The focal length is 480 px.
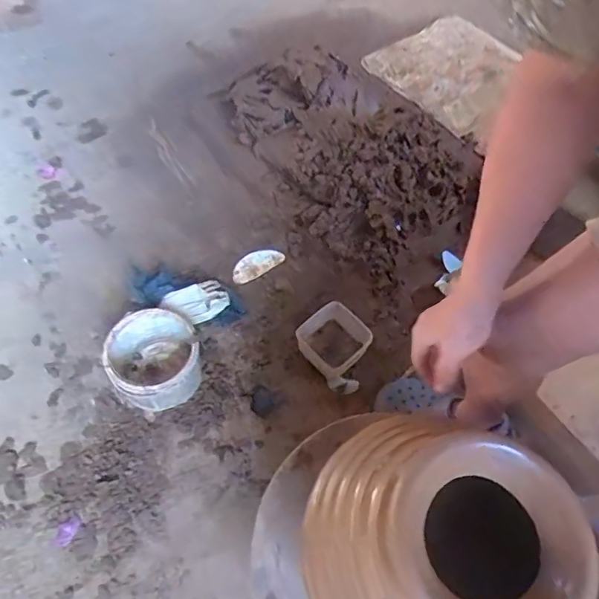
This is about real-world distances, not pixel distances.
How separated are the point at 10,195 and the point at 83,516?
854mm

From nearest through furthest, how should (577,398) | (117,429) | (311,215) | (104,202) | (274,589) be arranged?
(274,589) → (577,398) → (117,429) → (311,215) → (104,202)

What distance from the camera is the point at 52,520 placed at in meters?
0.899

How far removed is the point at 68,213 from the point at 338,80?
83.9cm

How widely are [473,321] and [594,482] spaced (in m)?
0.585

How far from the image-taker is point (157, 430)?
3.260ft

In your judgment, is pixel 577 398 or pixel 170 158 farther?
pixel 170 158

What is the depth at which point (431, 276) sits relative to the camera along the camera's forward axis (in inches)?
48.38

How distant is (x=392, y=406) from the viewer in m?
1.011

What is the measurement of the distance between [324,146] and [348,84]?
24.4 cm

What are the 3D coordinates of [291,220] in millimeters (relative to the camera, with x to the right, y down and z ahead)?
(-21, -209, 1267)

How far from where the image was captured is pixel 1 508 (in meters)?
0.898

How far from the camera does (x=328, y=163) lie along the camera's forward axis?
1.255 meters

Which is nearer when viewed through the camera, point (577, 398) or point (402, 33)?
point (577, 398)

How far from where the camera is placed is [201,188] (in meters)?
1.352

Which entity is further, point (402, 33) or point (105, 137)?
point (402, 33)

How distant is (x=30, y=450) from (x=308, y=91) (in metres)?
1.125

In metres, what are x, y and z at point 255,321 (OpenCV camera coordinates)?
(-0.105, 0.052, 1.140)

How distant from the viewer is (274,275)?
1.202m

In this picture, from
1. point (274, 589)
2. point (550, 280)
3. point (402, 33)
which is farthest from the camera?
point (402, 33)

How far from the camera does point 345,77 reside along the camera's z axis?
1414 mm

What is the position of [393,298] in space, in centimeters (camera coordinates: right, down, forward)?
(23.8, -0.3, 121.2)

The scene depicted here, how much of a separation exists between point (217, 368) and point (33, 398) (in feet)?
1.258
